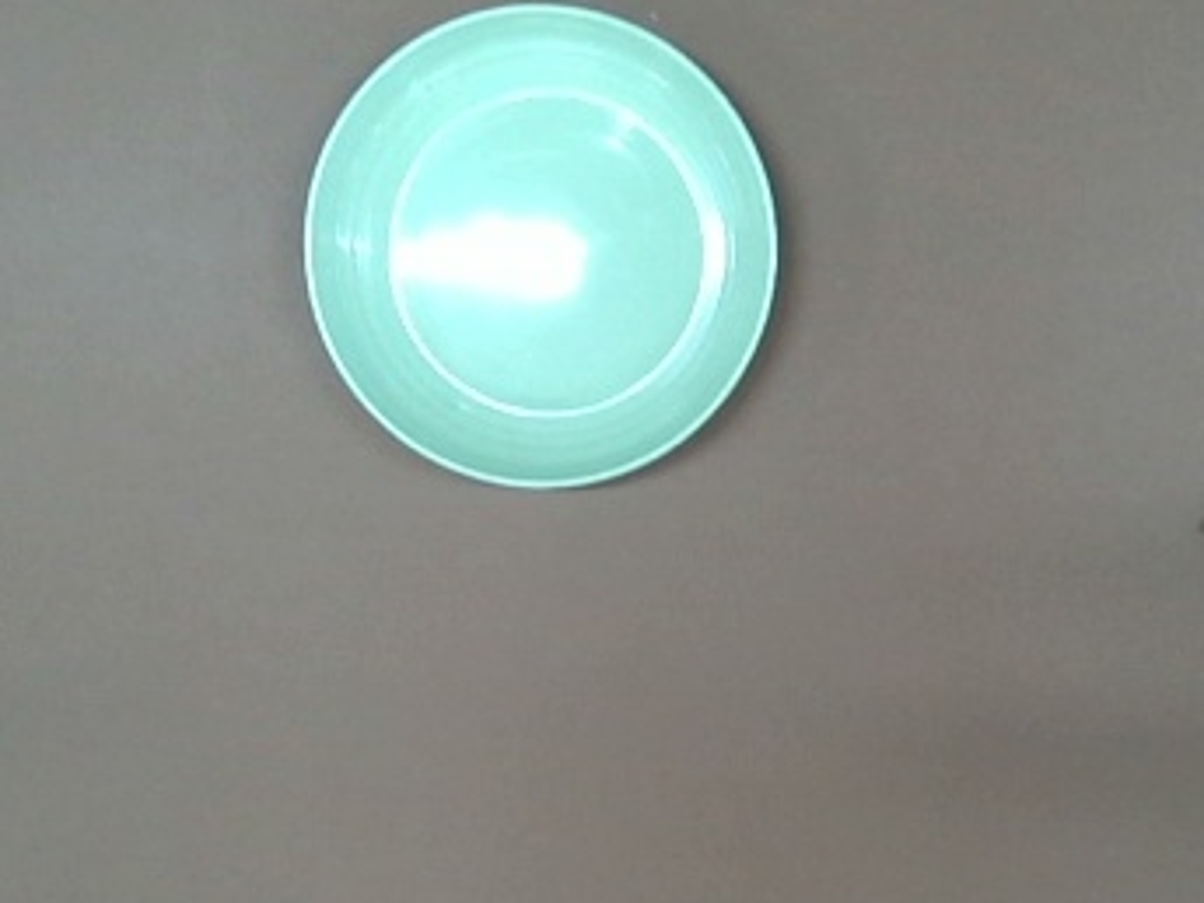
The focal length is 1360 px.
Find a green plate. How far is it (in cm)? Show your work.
Pixel: (540, 225)
Edges: (540, 5), (540, 484)
Span in pixels = 484 − 5 = 479 px
Physical span ≈ 20.0 cm
Depth = focal length × physical span / span in pixels = 1360 × 20.0 / 479 = 56.8 cm
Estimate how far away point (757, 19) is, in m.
0.576
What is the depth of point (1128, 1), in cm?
57.1
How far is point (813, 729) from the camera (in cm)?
61.5
